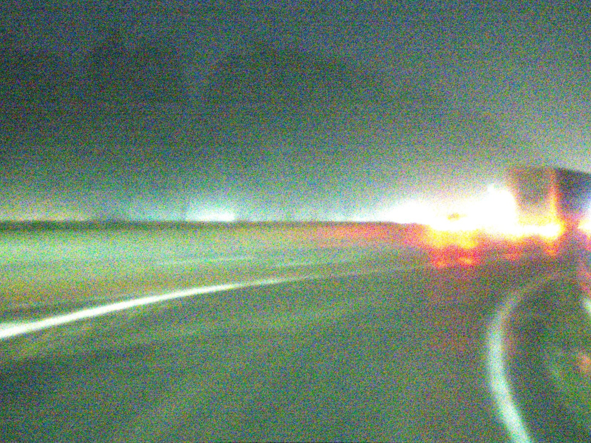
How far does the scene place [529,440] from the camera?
8.58m

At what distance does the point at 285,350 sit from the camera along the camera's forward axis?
1314 centimetres

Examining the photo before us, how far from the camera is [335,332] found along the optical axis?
50.6 ft

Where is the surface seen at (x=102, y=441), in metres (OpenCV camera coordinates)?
(-1.20, 1.36, 7.84)

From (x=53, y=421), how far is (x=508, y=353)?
647 cm

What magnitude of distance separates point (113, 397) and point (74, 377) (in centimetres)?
115

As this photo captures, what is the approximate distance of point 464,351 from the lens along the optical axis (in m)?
13.6

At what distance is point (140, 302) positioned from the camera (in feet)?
61.6

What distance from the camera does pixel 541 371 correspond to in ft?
40.4

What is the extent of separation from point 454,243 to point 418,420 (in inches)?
2255

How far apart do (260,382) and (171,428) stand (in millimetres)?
2337

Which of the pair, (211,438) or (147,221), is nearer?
(211,438)

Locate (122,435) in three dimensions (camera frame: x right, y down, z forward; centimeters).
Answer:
(-111, 136, 809)

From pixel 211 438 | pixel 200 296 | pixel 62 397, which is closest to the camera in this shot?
pixel 211 438

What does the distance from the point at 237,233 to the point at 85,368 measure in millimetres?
40017

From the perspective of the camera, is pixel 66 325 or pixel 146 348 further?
pixel 66 325

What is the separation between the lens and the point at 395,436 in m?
8.37

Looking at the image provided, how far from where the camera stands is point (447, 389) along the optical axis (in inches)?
428

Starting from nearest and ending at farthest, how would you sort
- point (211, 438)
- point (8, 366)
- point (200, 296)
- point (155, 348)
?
point (211, 438), point (8, 366), point (155, 348), point (200, 296)

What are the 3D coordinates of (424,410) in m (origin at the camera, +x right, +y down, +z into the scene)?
(0.94, 1.38, 9.28)

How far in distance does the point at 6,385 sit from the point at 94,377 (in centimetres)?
92

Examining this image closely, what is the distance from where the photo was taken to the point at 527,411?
9856mm

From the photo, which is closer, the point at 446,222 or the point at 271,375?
the point at 271,375
